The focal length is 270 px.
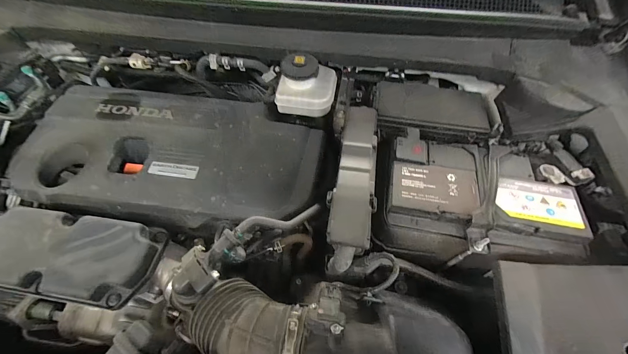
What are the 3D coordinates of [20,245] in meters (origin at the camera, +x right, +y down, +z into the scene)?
(-0.461, 0.108, 0.432)

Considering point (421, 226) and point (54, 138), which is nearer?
point (421, 226)

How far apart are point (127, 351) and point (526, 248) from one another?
21.98 inches

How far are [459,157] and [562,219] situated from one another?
15.6 cm

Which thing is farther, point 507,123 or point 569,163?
point 507,123

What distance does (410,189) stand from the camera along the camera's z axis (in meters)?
0.417

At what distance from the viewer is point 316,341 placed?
31.6cm

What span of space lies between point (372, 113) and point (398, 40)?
0.217 m

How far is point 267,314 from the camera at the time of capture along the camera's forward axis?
0.338 metres

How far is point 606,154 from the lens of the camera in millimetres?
413

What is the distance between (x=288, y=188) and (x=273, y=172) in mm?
40

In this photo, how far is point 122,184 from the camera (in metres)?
0.475

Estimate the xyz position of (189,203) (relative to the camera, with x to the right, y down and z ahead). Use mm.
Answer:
(-208, 44, 458)

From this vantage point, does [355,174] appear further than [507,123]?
No

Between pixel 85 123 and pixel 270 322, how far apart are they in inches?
21.72

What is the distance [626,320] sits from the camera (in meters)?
0.310

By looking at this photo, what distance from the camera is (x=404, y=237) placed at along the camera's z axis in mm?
417

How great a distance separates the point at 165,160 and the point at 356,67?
428 millimetres

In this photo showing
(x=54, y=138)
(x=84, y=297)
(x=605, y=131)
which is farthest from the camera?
(x=54, y=138)

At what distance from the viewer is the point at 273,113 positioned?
1.905ft

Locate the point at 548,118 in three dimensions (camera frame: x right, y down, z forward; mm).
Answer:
(401, -100, 470)

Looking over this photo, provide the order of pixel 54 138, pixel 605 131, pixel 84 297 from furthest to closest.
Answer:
pixel 54 138, pixel 605 131, pixel 84 297

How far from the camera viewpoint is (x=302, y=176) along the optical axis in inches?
18.92
